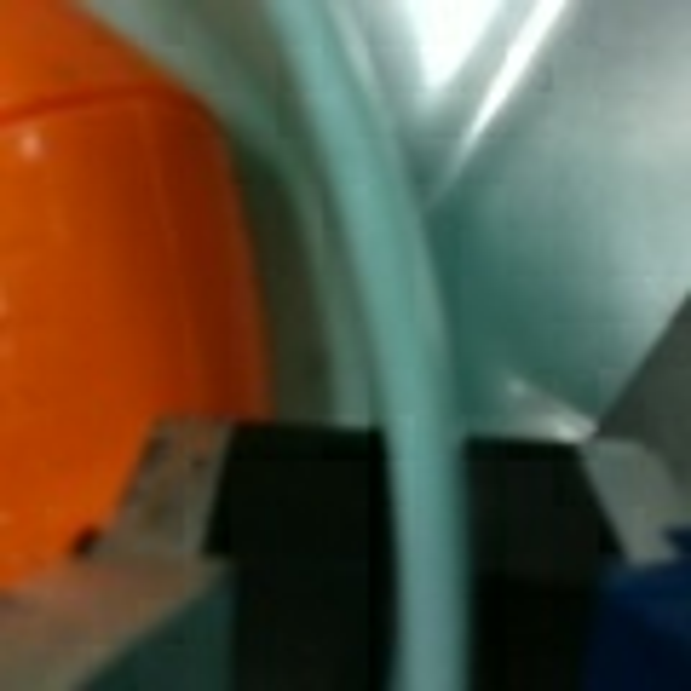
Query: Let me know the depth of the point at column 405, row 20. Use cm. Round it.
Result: roughly 13 cm
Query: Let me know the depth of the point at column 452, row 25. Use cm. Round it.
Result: roughly 13 cm
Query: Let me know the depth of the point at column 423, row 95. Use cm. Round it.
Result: roughly 13 cm
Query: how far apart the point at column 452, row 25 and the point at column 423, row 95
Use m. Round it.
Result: roughly 0.01 m
